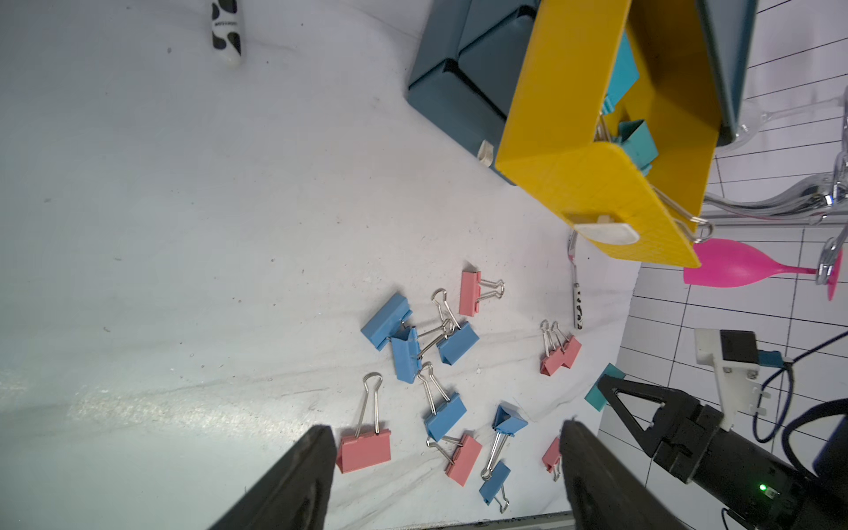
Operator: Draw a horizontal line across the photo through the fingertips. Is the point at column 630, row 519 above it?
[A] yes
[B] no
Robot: B
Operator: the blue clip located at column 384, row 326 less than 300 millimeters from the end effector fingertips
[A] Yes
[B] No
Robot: A
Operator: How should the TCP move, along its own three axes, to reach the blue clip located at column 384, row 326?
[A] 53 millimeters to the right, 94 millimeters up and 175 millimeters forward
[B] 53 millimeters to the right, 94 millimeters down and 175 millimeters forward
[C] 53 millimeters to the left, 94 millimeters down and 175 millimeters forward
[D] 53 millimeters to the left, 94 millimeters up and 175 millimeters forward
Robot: C
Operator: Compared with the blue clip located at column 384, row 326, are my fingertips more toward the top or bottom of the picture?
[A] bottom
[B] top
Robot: A
